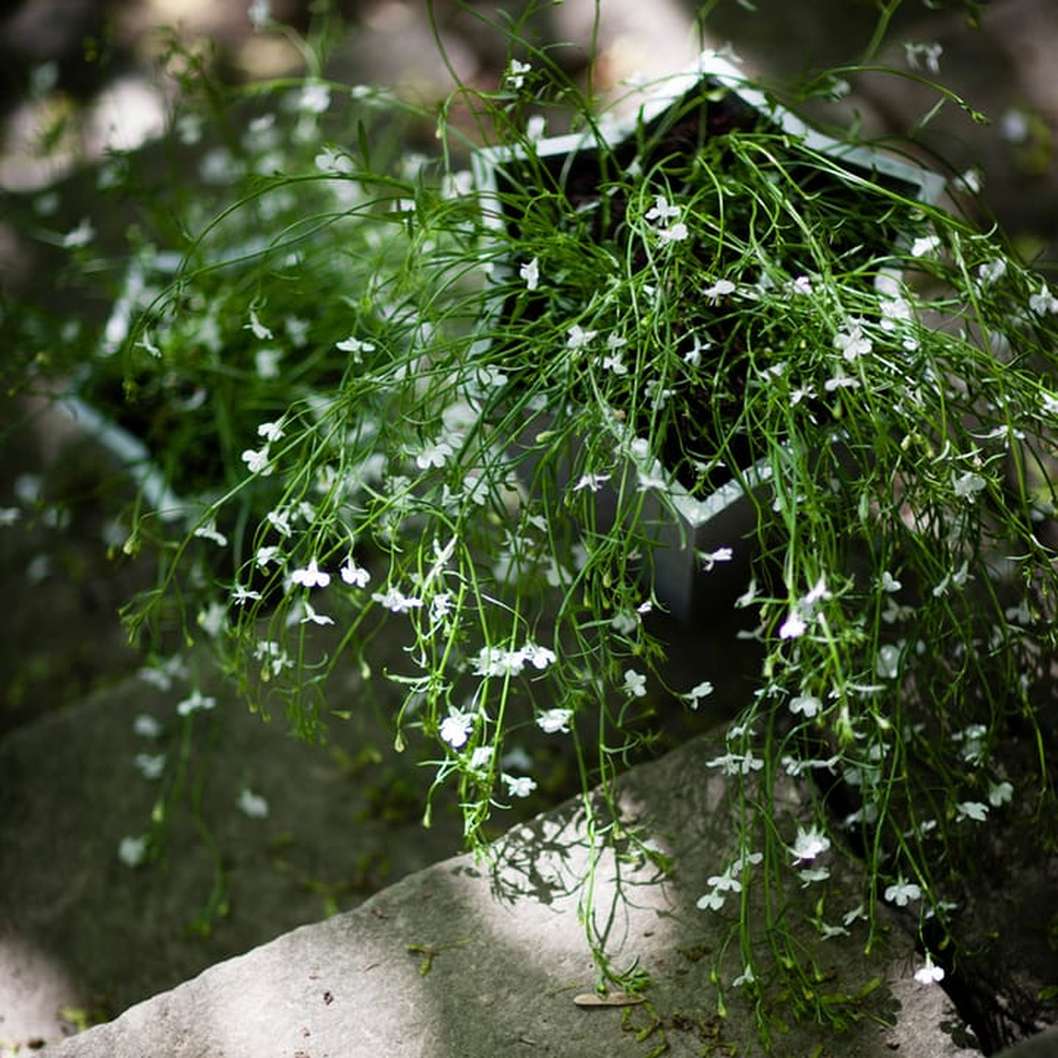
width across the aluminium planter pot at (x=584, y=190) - 20 cm.
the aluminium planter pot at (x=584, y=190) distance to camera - 68 cm.
